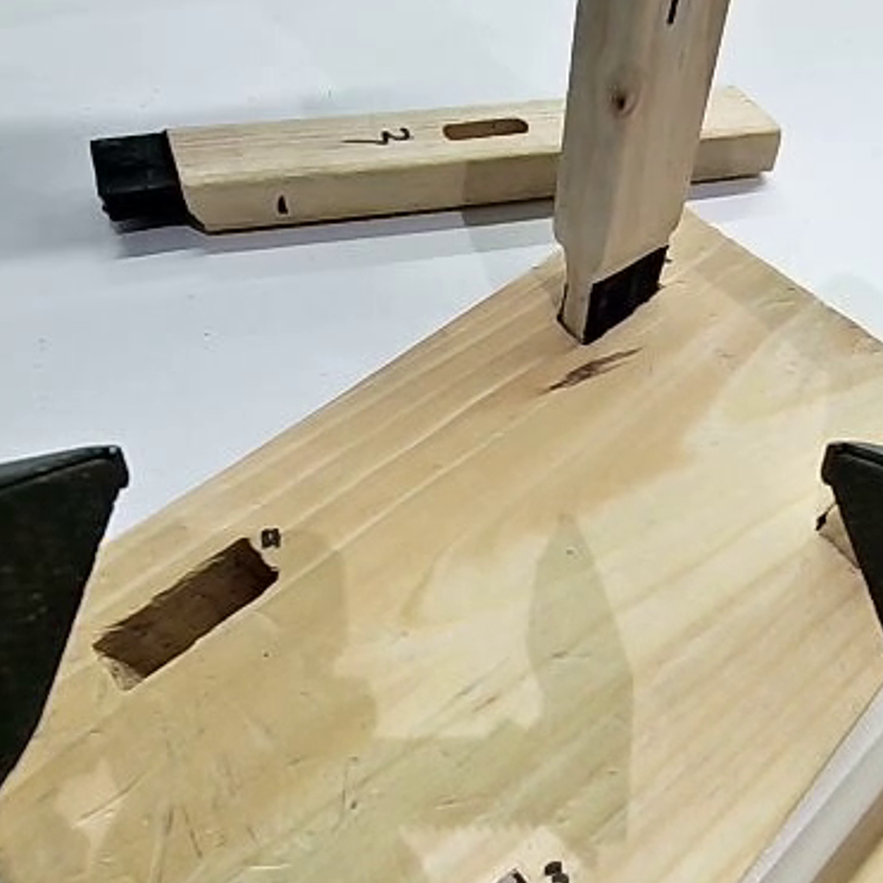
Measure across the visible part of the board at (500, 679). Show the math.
Actual size ~ 14.4 cm
Opposite edges: (214, 479), (756, 859)
Size in pixels = sqrt((756 - 214)**2 + (859 - 479)**2) = 662 px
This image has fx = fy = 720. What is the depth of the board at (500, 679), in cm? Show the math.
Depth = focal length * actual size / size in pixels = 720 * 14.4 / 662 = 15.7 cm
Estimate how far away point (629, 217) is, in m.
0.189
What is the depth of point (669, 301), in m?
0.220
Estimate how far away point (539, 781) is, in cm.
14.3
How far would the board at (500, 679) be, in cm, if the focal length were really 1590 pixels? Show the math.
Depth = focal length * actual size / size in pixels = 1590 * 14.4 / 662 = 34.6 cm
